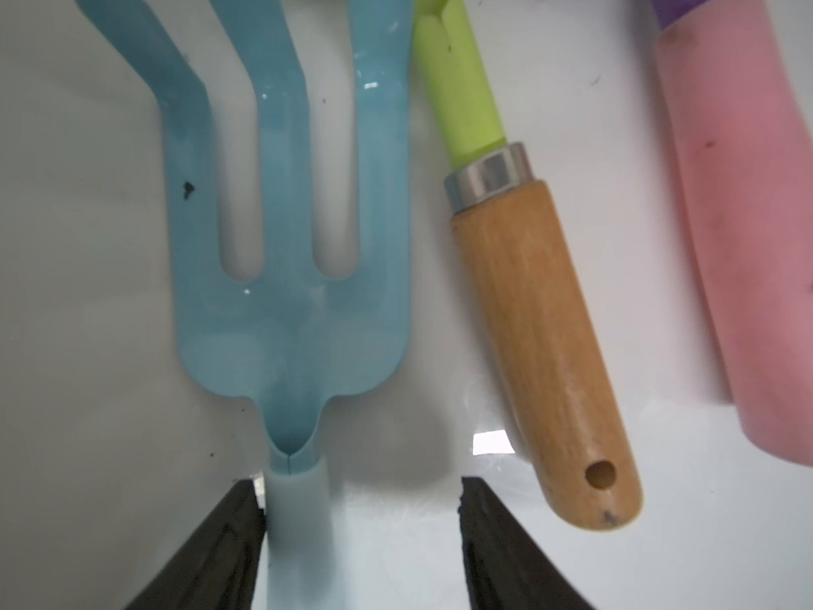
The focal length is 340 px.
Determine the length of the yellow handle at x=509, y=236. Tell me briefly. The span of the yellow handle at x=509, y=236 along its longest direction is 7.9 cm.
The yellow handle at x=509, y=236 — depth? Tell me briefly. The distance between the lens and the yellow handle at x=509, y=236 is 7.5 cm.
